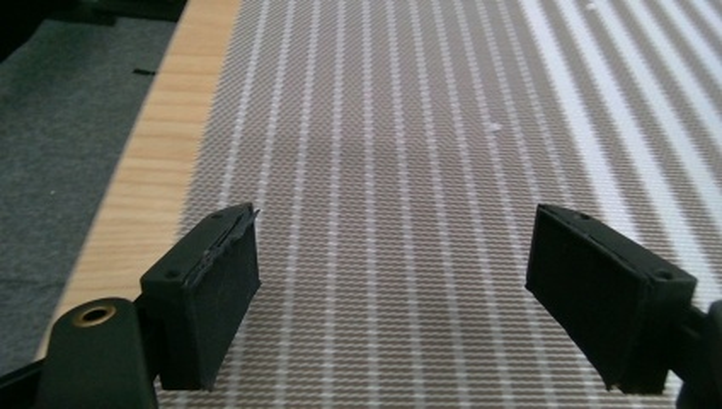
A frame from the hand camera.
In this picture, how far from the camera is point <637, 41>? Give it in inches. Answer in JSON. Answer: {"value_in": 7.8}
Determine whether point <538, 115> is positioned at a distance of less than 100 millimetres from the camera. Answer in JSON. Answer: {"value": false}
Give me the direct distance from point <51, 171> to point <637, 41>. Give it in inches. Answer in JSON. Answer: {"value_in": 43.7}
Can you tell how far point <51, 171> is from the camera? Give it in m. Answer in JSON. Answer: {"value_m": 0.870}
